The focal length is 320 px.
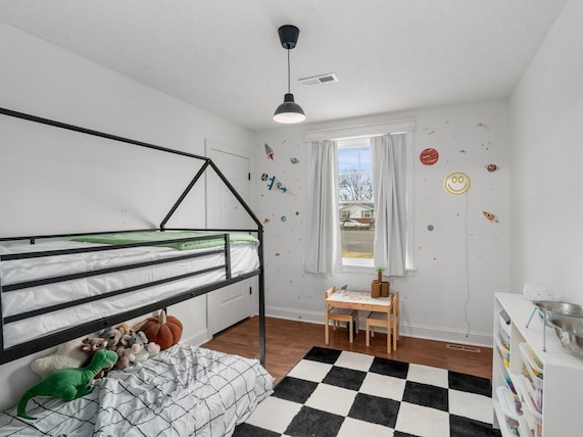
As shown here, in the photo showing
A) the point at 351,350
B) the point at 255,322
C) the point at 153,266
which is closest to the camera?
the point at 153,266

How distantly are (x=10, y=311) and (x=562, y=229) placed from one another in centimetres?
254

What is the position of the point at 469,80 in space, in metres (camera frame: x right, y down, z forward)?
(1.47, -1.15, 2.66)

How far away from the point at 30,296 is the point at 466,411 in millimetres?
2507

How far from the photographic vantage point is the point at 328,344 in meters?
3.29

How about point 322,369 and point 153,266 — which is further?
point 322,369

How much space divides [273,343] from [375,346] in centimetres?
103

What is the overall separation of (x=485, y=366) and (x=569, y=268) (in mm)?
1518

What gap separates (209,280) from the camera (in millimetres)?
2119

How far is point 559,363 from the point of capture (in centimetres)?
108

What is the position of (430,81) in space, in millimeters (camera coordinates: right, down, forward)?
(1163, -1148, 2689)

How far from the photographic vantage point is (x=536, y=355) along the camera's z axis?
120cm

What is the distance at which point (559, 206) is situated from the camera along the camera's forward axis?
1.80 m

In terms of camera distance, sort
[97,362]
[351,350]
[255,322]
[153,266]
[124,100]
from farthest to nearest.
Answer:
[255,322]
[351,350]
[124,100]
[97,362]
[153,266]

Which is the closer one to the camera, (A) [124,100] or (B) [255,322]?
(A) [124,100]

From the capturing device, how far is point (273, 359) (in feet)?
9.70

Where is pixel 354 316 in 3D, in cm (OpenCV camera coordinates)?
(68, 105, 348)

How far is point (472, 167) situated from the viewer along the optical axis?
3.21m

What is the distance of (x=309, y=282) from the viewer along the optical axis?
4003 millimetres

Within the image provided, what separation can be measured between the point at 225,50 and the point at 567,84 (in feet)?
6.57

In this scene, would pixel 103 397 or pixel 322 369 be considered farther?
pixel 322 369

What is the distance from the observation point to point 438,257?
3369 mm

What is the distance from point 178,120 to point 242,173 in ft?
3.68
